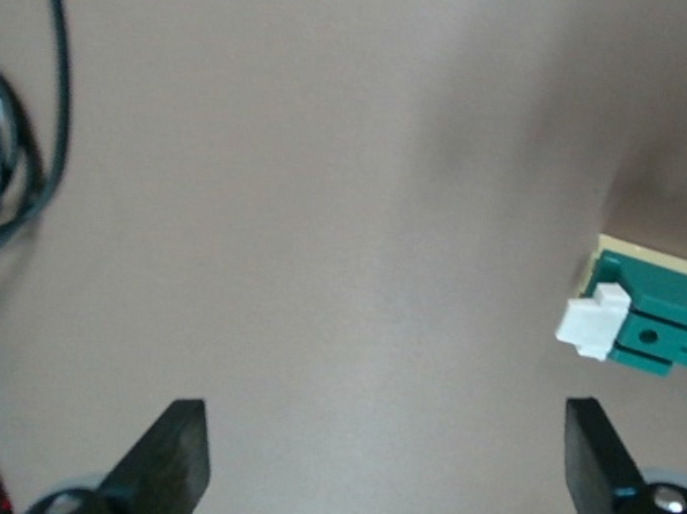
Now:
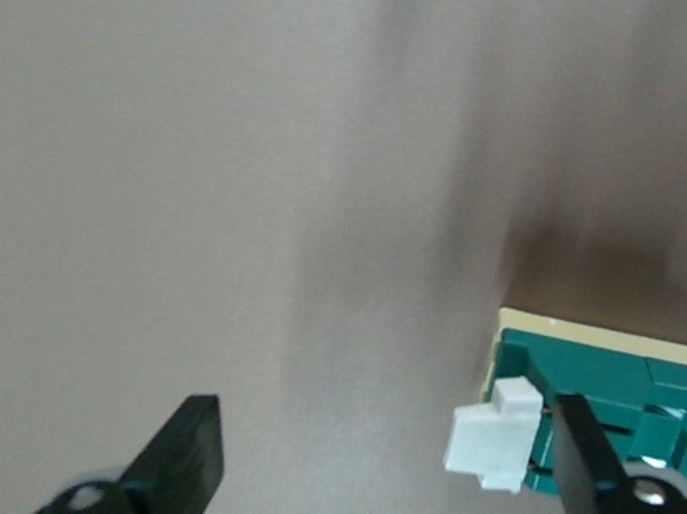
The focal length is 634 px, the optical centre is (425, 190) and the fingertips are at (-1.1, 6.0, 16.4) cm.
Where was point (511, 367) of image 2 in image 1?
[608, 276]
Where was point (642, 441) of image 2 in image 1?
out of view
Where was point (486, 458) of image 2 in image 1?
[586, 334]
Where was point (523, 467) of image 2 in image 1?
[609, 344]
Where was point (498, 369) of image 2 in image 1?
[598, 276]
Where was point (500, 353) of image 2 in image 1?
[600, 265]
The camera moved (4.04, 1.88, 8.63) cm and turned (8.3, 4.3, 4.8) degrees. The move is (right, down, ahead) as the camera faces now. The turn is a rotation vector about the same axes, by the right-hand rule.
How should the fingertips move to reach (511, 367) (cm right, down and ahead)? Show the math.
Same point in image 1: (608, 276)
Lens distortion: small
Without the rotation = (608, 276) rotated by (-8.3, -4.3, -4.8) degrees = (572, 355)
Shift in x = 572 - 511 = 61 px
Pixels from centre = 572 - 425 = 147 px
Depth = (focal length · move right - pixels from centre · move ahead) / shift = (634 · 4.04 - 147 · 8.63) / 61 = (2561.36 - 1268.61) / 61 = 1292.75 / 61 = 21.2 cm
Right of the camera = (x - centre x) · depth / focal length = (511 - 425) · 21.2 / 634 = 2.9 cm
Down from the camera = (y - centre y) · depth / focal length = (367 - 190) · 21.2 / 634 = 5.9 cm
From the fingertips = (right, down, depth) - fingertips = (2.9, 5.9, 21.2) - (-1.1, 6.0, 16.4) = (4.0, -0.1, 4.8) cm
Would the fingertips close on that exact spot? no
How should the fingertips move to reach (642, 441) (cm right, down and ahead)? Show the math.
Same point in image 1: out of view, so can't triangulate
Estimated depth ≈ 21.4 cm
Right of the camera = (x - centre x) · depth / focal length = (642 - 425) · 21.4 / 634 = 7.3 cm
Down from the camera = (y - centre y) · depth / focal length = (441 - 190) · 21.4 / 634 = 8.5 cm
From the fingertips = (right, down, depth) - fingertips = (7.3, 8.5, 21.4) - (-1.1, 6.0, 16.4) = (8.4, 2.5, 5.0) cm
Would the fingertips close on that exact spot? no
